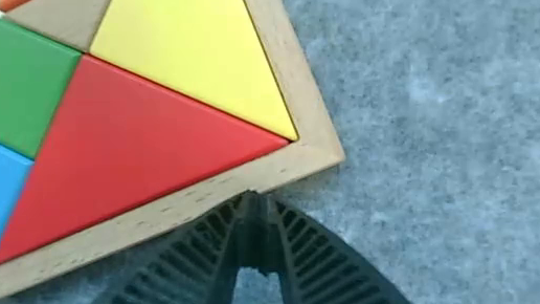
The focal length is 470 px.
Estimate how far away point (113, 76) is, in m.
0.139
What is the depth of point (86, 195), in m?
0.137
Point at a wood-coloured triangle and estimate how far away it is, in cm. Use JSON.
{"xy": [66, 13], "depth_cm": 14.4}
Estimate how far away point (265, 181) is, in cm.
13.2
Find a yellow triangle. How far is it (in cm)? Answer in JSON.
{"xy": [176, 25], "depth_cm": 13.9}
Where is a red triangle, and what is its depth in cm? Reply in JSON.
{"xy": [127, 140], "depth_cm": 13.7}
